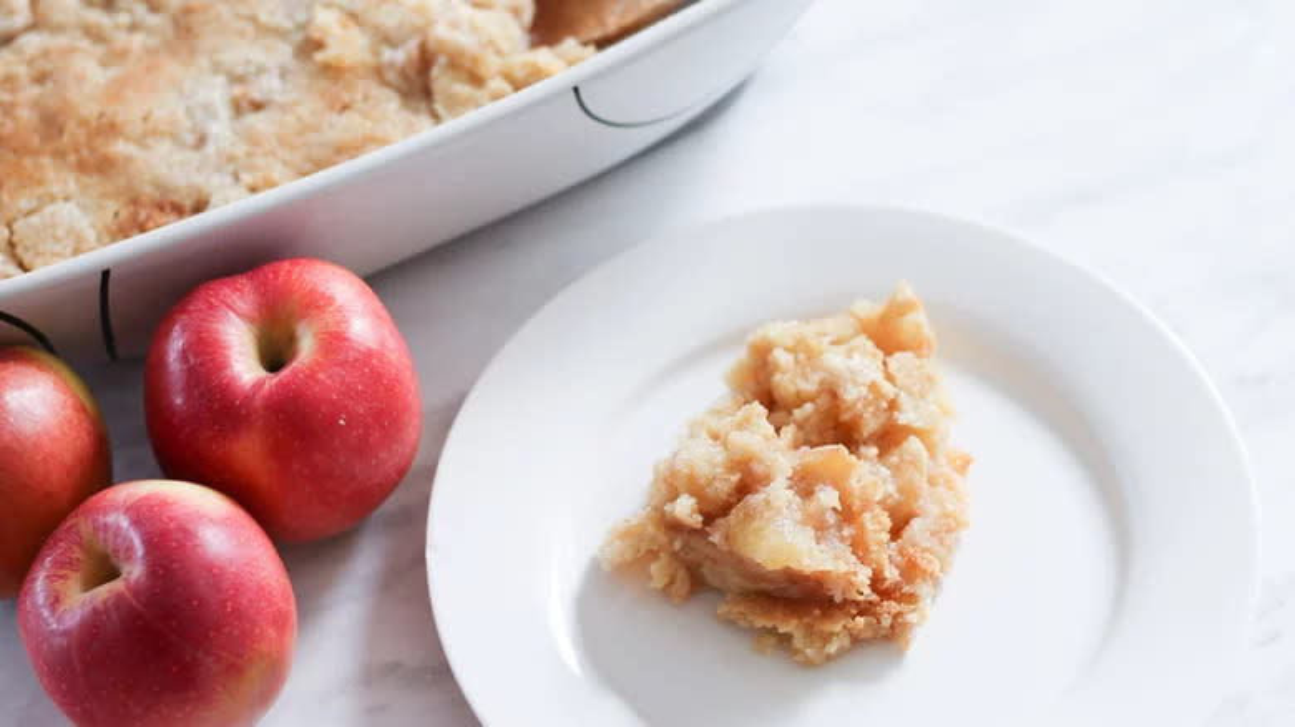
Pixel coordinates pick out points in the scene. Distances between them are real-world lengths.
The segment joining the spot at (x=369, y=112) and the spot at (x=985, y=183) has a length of 0.190 meters.
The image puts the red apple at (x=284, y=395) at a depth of 0.535 meters.
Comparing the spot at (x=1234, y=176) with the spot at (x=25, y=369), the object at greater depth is the spot at (x=1234, y=176).
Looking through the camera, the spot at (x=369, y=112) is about 0.600 meters away.
